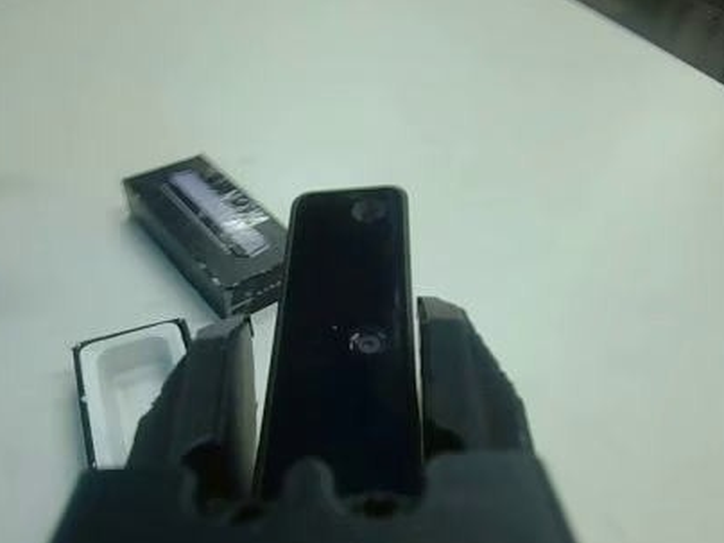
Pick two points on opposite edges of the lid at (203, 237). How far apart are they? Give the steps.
Real span ≈ 6.0 cm
Edges: (174, 264), (250, 195)
Span in pixels = √((250 - 174)² + (264 - 195)²) = 103 px
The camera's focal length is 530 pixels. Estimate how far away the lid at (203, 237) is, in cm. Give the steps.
Distance = focal length · real span / span in pixels = 530 · 6.0 / 103 = 30.9 cm
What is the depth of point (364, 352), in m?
0.10
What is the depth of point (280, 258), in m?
0.27
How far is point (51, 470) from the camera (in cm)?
21.9
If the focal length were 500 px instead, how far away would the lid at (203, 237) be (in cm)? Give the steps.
Distance = focal length · real span / span in pixels = 500 · 6.0 / 103 = 29.1 cm
